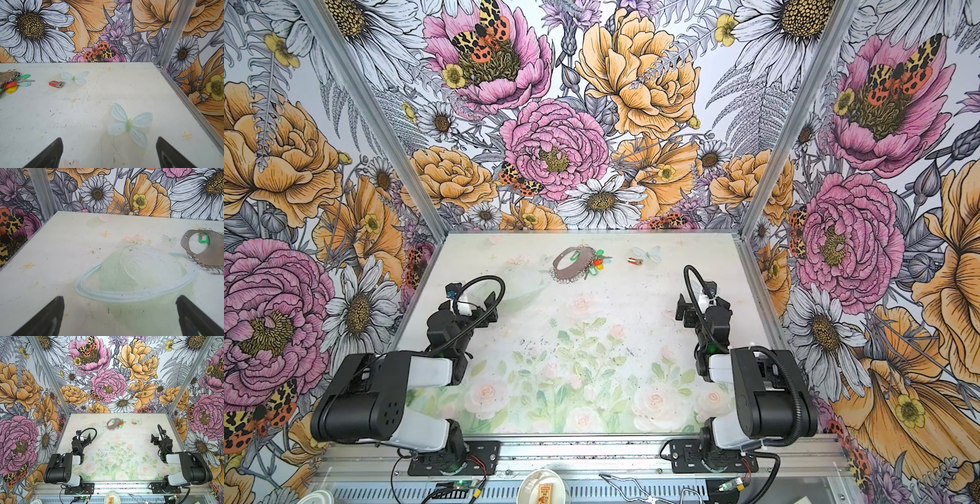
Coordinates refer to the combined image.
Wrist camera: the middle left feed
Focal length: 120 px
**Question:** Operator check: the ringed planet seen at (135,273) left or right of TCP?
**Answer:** Right.

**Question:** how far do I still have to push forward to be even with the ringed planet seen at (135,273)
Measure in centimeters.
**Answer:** Approx. 13 centimeters.

